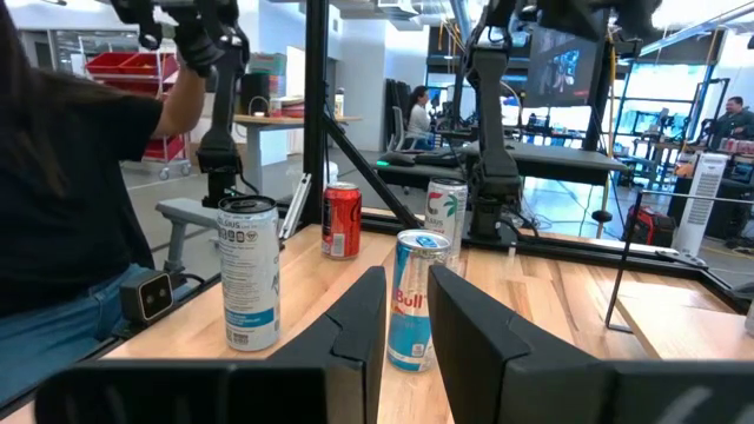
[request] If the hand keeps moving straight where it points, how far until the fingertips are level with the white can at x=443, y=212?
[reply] ~41.0 cm
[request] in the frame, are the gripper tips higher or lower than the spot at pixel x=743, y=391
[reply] higher
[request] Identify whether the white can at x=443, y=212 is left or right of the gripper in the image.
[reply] right
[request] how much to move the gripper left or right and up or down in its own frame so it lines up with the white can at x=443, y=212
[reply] 8.7 cm right, then 13.0 cm down
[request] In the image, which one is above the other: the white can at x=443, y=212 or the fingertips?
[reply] the white can at x=443, y=212
